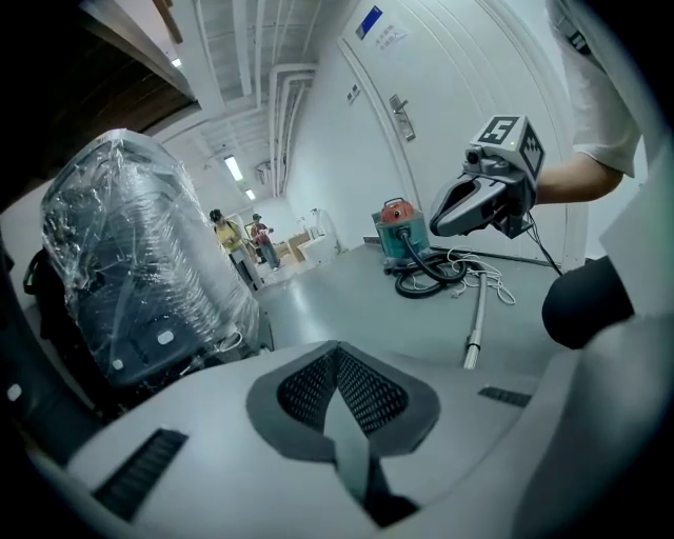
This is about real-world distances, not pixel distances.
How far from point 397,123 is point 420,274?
1.041 m

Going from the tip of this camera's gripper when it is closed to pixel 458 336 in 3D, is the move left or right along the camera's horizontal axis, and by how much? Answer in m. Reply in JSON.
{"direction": "right", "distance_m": 0.418}

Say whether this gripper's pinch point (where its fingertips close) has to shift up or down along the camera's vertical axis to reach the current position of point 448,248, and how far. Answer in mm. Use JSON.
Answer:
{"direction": "up", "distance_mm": 172}

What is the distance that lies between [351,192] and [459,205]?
6.328 feet

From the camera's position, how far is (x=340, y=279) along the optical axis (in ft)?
4.350

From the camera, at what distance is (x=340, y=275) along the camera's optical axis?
1425mm

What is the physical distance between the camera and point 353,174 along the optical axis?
1.652 metres

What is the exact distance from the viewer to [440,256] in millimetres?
842

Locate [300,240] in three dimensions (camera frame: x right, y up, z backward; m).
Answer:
(-0.937, 0.636, -3.976)

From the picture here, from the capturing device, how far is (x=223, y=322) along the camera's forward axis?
43.6 cm

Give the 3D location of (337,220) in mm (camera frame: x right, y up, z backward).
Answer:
(3, 777, -2689)

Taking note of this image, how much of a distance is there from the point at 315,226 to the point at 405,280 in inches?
120.39

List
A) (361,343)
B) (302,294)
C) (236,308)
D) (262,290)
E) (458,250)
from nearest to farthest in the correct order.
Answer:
(236,308)
(361,343)
(458,250)
(302,294)
(262,290)

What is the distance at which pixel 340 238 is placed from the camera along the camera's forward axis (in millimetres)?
2955

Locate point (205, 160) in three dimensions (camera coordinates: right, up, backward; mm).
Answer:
(-2395, 1916, -2079)

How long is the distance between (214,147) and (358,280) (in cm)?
350.8

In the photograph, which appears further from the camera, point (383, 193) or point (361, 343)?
point (383, 193)

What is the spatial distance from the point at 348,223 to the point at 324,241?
781 millimetres

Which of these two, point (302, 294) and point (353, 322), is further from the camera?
point (302, 294)

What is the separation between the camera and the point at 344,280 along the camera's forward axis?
4.192 feet

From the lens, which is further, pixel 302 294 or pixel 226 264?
pixel 302 294

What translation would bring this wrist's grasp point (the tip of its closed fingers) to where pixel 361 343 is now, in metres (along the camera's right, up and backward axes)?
(0.093, -0.271, -0.503)

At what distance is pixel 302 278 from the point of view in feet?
5.724

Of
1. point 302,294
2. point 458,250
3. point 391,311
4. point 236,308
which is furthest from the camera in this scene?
point 302,294

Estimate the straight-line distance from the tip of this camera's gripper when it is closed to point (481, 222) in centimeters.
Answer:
19.5

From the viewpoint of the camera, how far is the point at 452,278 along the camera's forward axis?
0.658 metres

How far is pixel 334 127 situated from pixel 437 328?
2.083 m
